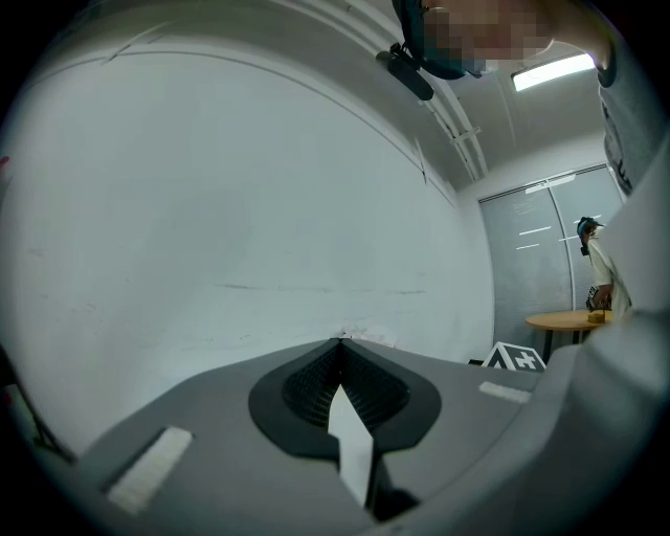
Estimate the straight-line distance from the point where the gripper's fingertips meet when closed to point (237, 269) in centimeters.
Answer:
37.7

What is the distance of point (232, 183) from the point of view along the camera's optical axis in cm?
38.3

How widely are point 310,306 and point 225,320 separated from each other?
9.51 inches

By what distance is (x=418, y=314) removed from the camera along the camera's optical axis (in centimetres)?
81.8

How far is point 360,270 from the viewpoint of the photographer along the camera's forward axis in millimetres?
615

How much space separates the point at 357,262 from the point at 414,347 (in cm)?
59.4

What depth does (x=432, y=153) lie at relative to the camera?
5.486 feet

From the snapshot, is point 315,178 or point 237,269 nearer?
point 237,269

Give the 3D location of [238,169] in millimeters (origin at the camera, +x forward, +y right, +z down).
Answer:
(392, -300, -299)

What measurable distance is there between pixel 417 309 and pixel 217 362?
0.912m

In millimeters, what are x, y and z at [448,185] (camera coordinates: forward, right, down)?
(1757, 1530, -1107)

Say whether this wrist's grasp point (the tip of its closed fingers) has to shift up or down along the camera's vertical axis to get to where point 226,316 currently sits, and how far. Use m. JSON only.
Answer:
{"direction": "down", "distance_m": 0.073}

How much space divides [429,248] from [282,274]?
39.34 inches

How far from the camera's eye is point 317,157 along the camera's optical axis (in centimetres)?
56.7

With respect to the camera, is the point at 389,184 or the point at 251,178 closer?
the point at 251,178

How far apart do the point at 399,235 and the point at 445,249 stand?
72.4cm

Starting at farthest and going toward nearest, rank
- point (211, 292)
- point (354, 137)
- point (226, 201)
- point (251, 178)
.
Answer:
point (354, 137), point (251, 178), point (226, 201), point (211, 292)

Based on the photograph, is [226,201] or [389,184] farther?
[389,184]

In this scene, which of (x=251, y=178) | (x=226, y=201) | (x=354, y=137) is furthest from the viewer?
(x=354, y=137)

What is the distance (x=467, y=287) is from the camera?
1.561 meters

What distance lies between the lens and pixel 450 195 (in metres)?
1.690

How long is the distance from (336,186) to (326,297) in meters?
0.439

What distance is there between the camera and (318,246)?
52.3 centimetres

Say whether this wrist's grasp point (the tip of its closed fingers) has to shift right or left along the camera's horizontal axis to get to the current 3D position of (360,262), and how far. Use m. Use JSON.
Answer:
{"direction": "right", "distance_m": 0.088}

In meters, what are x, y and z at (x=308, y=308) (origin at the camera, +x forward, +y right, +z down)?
(0.471, -0.086, 0.128)

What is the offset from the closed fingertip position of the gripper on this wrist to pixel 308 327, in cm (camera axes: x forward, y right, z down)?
(35.2, -9.4, 13.2)

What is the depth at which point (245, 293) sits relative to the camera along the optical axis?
0.377m
